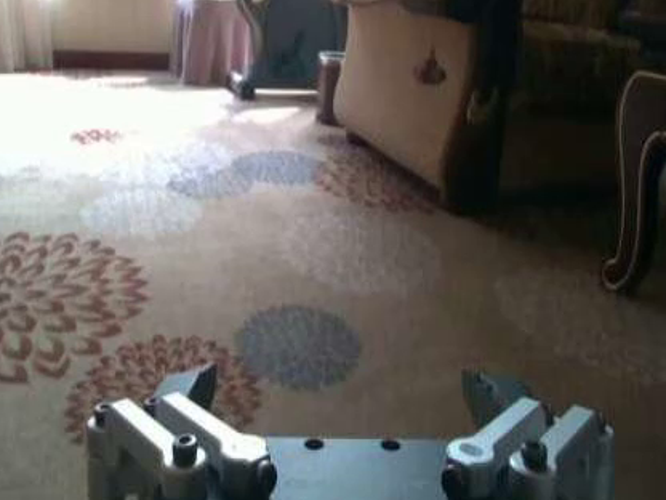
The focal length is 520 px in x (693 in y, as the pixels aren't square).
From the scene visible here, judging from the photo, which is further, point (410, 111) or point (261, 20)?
point (261, 20)

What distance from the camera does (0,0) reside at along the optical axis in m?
3.009

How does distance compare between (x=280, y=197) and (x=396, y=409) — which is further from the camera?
(x=280, y=197)

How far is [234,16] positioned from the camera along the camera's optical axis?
10.511ft

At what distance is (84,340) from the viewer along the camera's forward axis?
0.970 meters

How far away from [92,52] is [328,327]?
3.021m

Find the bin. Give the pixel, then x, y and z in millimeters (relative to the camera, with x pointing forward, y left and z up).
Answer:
(328, 88), at (2536, 22, 596)

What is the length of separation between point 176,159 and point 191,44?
1.447 meters

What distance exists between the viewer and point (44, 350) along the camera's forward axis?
93.5cm

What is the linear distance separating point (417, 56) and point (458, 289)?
744mm

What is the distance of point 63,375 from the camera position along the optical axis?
2.908 feet

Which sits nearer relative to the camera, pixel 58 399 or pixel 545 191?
pixel 58 399

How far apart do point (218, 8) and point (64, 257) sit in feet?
7.398

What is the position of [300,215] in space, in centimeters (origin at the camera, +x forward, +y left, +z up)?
(157.7, 10.1, 8.0)

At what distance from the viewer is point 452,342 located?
1.090 metres

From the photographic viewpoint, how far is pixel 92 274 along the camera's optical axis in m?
1.174

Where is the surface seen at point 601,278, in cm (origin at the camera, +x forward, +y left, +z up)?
(139.6, -70.4, -5.3)

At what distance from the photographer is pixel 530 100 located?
1.644m
